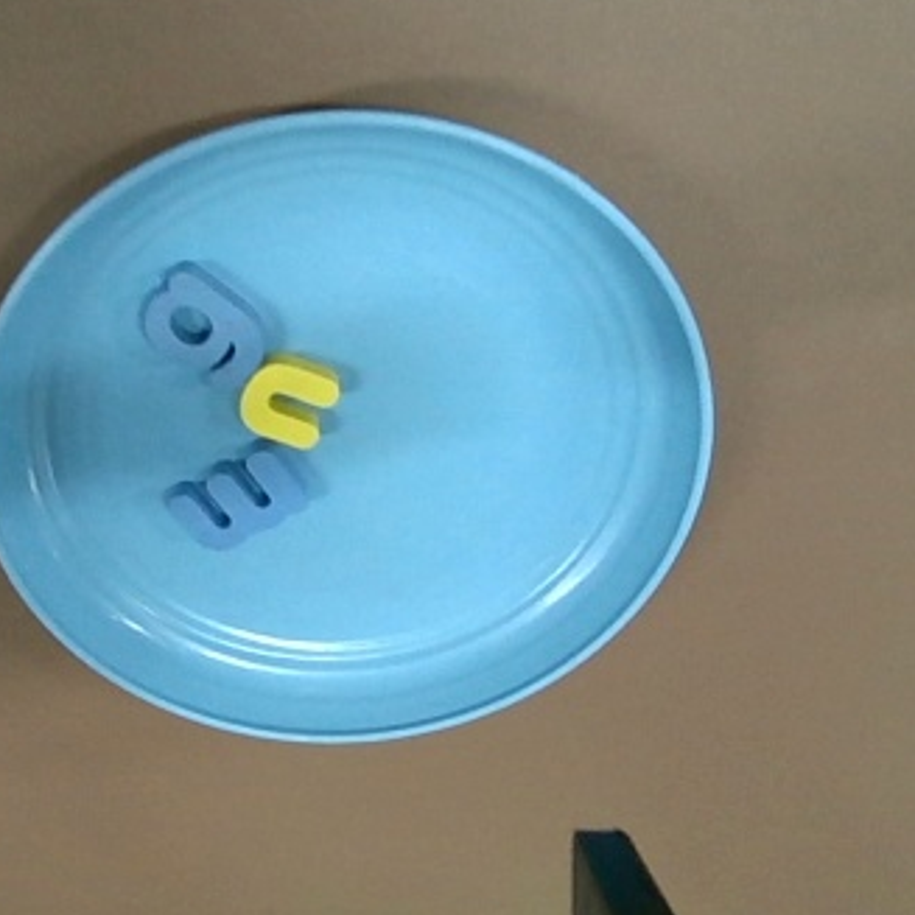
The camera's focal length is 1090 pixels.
Question: aim check on the blue plate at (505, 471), tolerance 30 millimeters
True or false?
Answer: False.

Question: The blue plate — how far ahead of the fingertips along the approach axis? A rough figure will do.
Answer: 156 millimeters.

